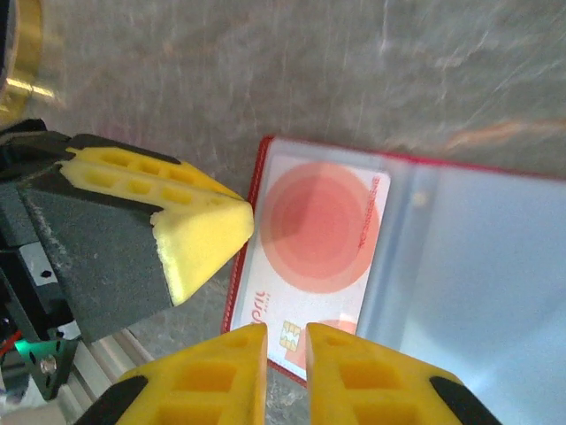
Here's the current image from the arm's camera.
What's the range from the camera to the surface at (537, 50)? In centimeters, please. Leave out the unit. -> 11.1
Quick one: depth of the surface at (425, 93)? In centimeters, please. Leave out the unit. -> 13.1
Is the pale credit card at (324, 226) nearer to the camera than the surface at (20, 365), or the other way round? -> pale credit card at (324, 226)
